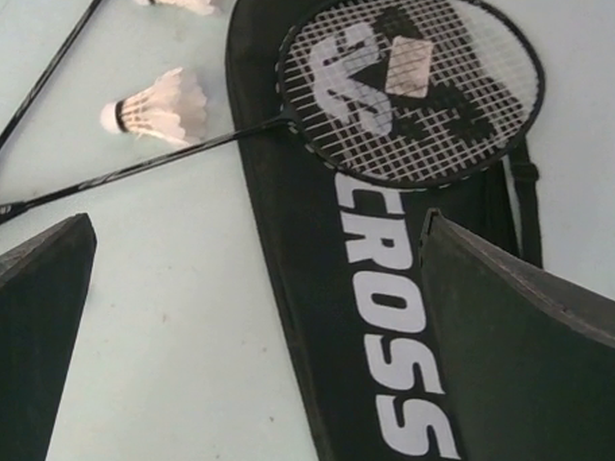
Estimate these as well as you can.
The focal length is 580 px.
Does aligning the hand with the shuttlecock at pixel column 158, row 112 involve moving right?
no
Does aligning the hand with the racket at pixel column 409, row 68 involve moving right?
yes
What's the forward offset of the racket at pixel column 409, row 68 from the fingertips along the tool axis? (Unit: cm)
around 30.7 centimeters
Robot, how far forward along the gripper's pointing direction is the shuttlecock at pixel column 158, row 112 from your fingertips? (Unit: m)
around 0.228 meters
